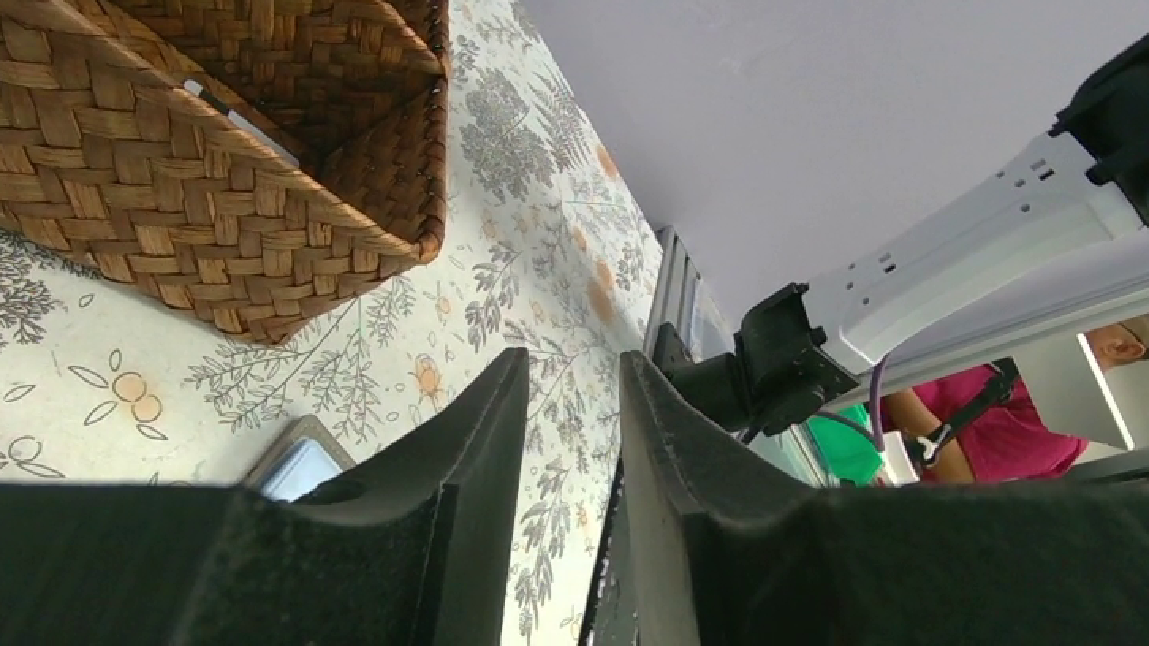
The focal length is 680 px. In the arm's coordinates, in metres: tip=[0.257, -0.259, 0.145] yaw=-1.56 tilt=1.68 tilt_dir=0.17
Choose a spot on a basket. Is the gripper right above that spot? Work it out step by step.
Basket: at (65, 140)
Going straight down, the gripper lands at: (191, 537)
Error right in the image: about -0.095 m
Error up in the image: about 0.039 m
Image right, in the arm's axes = (cos(yaw), sin(yaw)) = (cos(-1.56), sin(-1.56)) = (0.011, -1.000)
Image up, in the arm's axes = (-sin(yaw), cos(yaw)) = (1.000, 0.011)
Move = error right * image right + error up * image up = -0.095 * (0.011, -1.000) + 0.039 * (1.000, 0.011) = (0.038, 0.095) m
Goal = tip + move = (0.257, -0.259) + (0.038, 0.095) = (0.295, -0.164) m
Length of the move = sqrt(0.038^2 + 0.095^2) = 0.102 m
Lined up (within 0.02 m)? 0.102 >= 0.02, so no
